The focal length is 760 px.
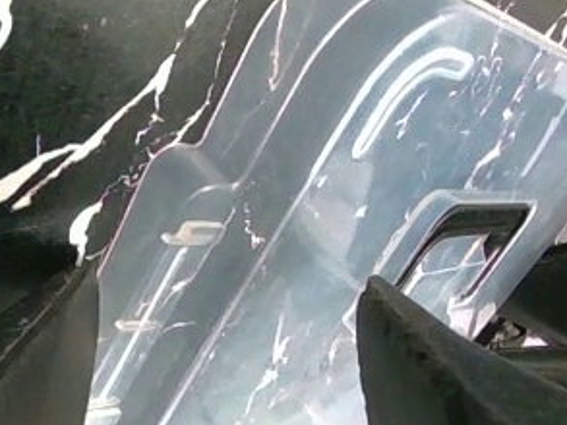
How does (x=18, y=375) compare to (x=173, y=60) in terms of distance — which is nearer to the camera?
(x=18, y=375)

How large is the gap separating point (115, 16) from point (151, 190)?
0.043 m

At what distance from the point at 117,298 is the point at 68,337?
4.2 centimetres

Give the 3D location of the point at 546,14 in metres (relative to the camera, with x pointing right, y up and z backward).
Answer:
(0.079, 0.060, -0.232)

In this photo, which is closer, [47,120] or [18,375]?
[18,375]

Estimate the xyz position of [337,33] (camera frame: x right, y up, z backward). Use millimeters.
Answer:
(11, 35, -150)

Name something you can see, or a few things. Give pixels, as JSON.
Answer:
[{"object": "lid", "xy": [287, 240]}]

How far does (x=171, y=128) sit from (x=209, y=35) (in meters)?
0.019

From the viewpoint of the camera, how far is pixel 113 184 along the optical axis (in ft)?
0.450

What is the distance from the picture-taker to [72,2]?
0.344ft

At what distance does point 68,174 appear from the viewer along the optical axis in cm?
12.7

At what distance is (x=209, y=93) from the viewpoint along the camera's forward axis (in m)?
0.141

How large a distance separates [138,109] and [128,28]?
0.057 feet

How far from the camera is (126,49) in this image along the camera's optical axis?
118 mm

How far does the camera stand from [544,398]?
85 mm

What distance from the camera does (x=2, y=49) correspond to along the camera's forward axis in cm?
10.2

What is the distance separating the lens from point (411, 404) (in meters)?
0.101
